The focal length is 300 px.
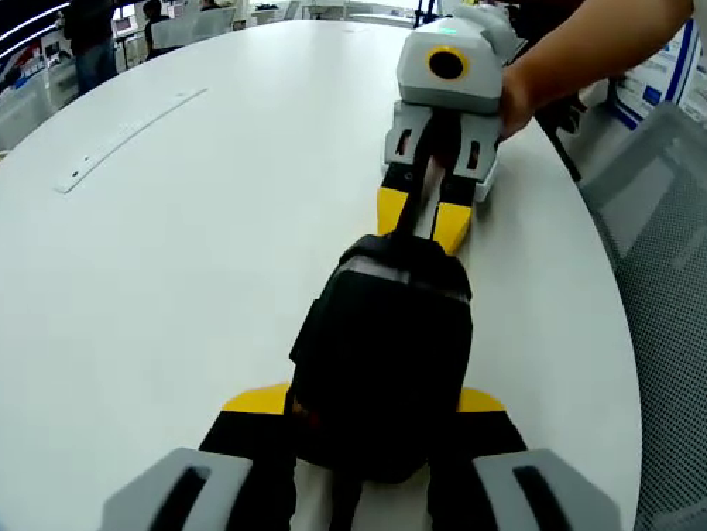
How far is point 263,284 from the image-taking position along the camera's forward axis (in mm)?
169

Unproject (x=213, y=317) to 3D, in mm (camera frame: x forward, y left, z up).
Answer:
(152, 79, -29)

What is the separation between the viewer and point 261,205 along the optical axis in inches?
8.35

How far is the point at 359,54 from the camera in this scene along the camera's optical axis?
607 mm

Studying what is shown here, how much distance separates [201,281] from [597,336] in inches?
10.68

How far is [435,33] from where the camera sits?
0.456ft

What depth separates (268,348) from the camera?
14.5 cm

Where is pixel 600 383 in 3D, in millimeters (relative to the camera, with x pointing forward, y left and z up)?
(133, -160, -81)

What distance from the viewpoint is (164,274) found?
16.5 centimetres

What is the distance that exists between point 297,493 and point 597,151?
2.448 m

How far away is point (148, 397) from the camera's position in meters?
0.117

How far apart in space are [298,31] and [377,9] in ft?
13.900

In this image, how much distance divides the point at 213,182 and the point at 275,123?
0.123 metres

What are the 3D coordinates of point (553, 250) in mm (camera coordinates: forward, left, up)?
(208, -167, 11)

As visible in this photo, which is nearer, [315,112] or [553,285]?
[553,285]

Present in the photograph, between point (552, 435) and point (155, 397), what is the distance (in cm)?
21.2

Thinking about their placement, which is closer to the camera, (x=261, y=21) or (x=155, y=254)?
(x=155, y=254)

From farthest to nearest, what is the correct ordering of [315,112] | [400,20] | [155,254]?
1. [400,20]
2. [315,112]
3. [155,254]

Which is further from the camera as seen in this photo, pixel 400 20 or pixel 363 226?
pixel 400 20

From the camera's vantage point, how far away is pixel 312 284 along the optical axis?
0.564 ft

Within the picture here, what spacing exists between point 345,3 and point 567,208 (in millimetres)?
5401

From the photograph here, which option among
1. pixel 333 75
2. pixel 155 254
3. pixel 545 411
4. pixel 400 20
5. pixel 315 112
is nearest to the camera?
pixel 545 411

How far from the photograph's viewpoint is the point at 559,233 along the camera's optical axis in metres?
0.223
